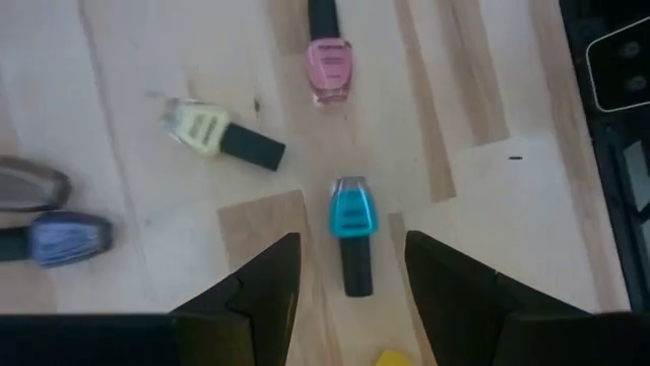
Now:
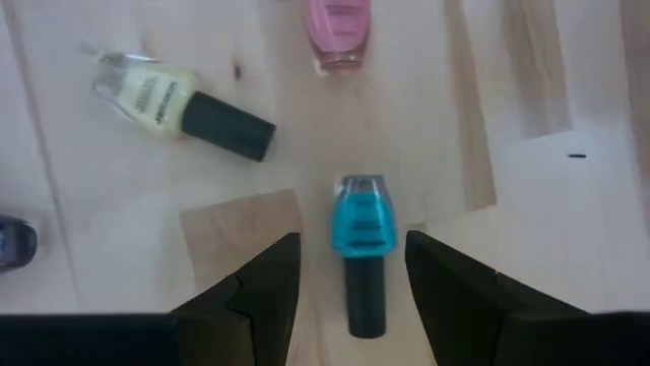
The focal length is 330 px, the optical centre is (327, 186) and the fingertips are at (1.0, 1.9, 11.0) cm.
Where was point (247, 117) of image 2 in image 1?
[265, 139]
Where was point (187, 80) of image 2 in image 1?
[224, 115]
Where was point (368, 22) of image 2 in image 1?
[350, 68]
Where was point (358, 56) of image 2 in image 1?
[344, 92]
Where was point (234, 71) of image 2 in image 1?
[254, 105]
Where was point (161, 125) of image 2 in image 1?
[207, 147]
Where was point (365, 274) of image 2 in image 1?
[355, 249]
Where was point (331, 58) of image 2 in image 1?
[325, 94]
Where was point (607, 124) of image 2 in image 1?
[538, 133]
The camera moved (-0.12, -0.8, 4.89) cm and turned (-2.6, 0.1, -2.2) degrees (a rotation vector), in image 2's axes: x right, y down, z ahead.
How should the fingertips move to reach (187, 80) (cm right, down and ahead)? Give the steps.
Match in image 1: (224, 115)
Lens distortion: small
Without the rotation = (224, 115) rotated by (2.6, -0.1, 2.2) degrees = (225, 95)
Shift in x = 225 − 187 = 38 px
Pixels from centre = 225 − 327 = -102 px
Depth = (focal length × move right − pixels from centre × move ahead) / shift = (330 × (-0.12) − (-102) × 4.89) / 38 = (-39.6 − (-498.78)) / 38 = 459.18 / 38 = 12.1 cm
Right of the camera = (x − centre x) × depth / focal length = (187 − 327) × 12.1 / 330 = -5.1 cm
Down from the camera = (y − centre y) × depth / focal length = (80 − 186) × 12.1 / 330 = -3.9 cm
From the fingertips = (right, down, depth) − fingertips = (-5.1, -3.9, 12.1) − (1.0, 1.9, 11.0) = (-6.1, -5.8, 1.1) cm
If I closed now, would that point be between the fingertips? no
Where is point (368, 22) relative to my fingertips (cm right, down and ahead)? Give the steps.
Match in image 1: (350, 68)
Lens distortion: small
Without the rotation = (350, 68) rotated by (2.6, -0.1, 2.2) degrees = (355, 52)
Shift in y = 52 − 22 = 30 px
Pixels from centre = 52 − 186 = -134 px
Depth = (focal length × move down − pixels from centre × move ahead) / shift = (330 × (-0.8) − (-134) × 4.89) / 30 = (-264 − (-655.26)) / 30 = 391.26 / 30 = 13.0 cm
Right of the camera = (x − centre x) × depth / focal length = (368 − 327) × 13.0 / 330 = 1.6 cm
Down from the camera = (y − centre y) × depth / focal length = (22 − 186) × 13.0 / 330 = -6.5 cm
From the fingertips = (right, down, depth) − fingertips = (1.6, -6.5, 13.0) − (1.0, 1.9, 11.0) = (0.6, -8.4, 2.0) cm
If I closed now, would that point be between the fingertips? no
